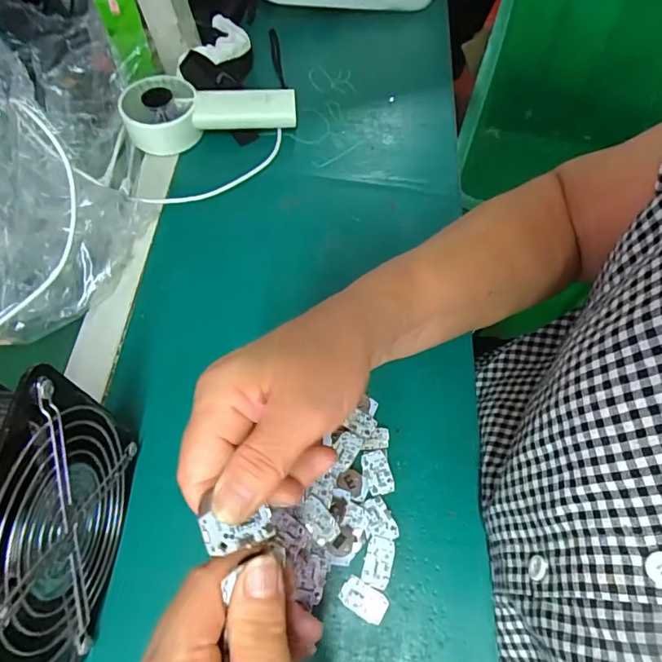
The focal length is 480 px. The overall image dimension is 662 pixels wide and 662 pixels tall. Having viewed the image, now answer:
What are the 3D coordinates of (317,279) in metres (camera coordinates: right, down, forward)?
(-0.012, -0.048, 0.439)

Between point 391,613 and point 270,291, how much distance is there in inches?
10.71

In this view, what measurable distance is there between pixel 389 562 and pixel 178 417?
0.634 ft

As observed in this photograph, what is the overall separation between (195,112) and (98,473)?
366 millimetres

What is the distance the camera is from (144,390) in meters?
0.388

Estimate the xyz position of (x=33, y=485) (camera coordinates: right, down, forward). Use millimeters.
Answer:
(-153, 80, 245)

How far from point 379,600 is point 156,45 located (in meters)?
0.570

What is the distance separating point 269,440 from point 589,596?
0.161 meters

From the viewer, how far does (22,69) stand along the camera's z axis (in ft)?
1.619

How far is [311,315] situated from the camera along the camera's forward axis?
0.759ft

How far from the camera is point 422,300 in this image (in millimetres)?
257

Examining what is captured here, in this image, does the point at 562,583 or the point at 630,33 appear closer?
the point at 562,583

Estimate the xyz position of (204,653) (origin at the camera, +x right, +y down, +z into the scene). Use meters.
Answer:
(-0.045, 0.114, 0.169)

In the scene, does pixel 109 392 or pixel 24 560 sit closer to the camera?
pixel 24 560

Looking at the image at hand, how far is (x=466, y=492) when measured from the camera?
339 millimetres

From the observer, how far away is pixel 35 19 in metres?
0.582

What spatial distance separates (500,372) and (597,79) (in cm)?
83.2

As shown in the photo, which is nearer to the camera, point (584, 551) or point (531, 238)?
point (584, 551)

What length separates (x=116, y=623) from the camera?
1.055 feet

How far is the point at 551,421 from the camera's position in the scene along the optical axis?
0.817 feet

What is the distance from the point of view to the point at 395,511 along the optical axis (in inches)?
13.10

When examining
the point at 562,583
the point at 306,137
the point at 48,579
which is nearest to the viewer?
the point at 562,583

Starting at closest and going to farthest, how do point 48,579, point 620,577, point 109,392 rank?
point 620,577, point 48,579, point 109,392
